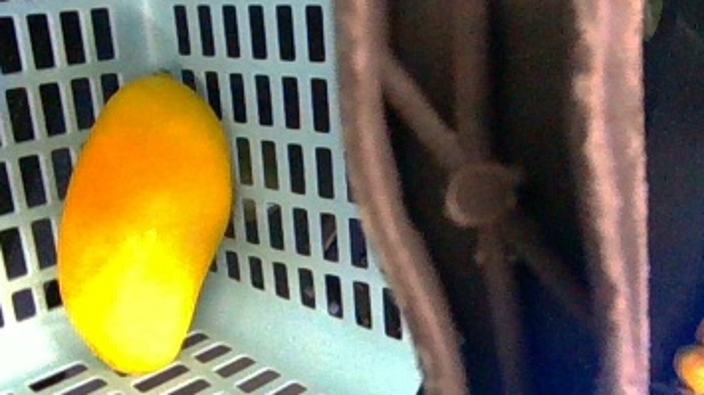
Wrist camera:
the yellow-orange mango width (centimetres) = 5.9
the yellow-orange mango major axis length (centimetres) = 10.8
the yellow-orange mango distance from viewpoint (centimetres) = 28.5
